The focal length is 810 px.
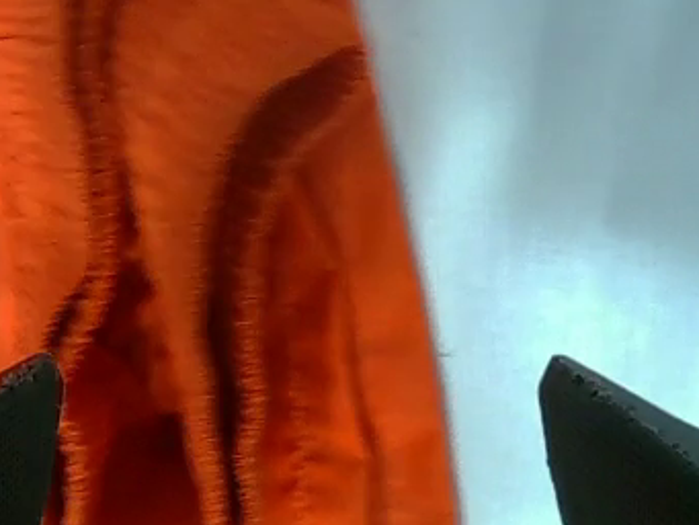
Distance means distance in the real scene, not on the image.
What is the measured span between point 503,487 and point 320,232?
88 mm

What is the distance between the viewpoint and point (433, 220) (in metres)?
0.21

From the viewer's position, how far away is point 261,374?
21.4cm

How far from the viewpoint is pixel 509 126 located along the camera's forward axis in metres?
0.19

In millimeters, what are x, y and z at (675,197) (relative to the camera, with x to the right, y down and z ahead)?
(73, -14, 183)

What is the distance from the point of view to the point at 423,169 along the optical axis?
0.20 m

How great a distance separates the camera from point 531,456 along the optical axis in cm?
21.4

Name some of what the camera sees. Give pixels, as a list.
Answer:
- orange-red shorts [146,255]

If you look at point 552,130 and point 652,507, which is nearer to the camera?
point 652,507

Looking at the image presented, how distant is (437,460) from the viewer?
0.22 m

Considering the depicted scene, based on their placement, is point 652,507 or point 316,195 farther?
point 316,195

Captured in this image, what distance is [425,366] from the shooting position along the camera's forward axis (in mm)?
217

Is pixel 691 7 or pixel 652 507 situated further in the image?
pixel 691 7

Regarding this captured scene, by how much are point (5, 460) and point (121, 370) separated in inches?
4.27

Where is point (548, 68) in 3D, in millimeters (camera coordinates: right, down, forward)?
(45, -44, 187)

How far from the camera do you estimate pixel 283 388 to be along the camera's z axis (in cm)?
22.0

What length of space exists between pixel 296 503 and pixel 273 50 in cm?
12.7

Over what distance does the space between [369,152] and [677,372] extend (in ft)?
0.30
